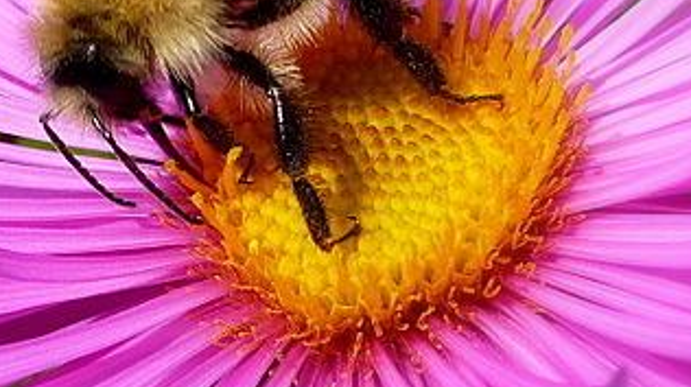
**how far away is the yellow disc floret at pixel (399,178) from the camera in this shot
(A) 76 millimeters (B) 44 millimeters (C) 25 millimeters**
(A)

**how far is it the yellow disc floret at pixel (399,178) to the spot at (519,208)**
4 millimeters

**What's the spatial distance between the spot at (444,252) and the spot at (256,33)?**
11 millimeters

